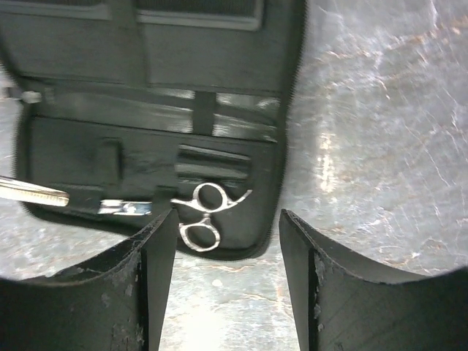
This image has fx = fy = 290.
Input: Which way must you shift to be aligned with the black case @ (x=155, y=99): left or right? Reply in plain English.
Output: I'd say left.
Input: How far left or right should I steer the arm to line up with the scissors @ (x=228, y=202)? Reply in plain English.
Output: Close to 0.1 cm to the left.
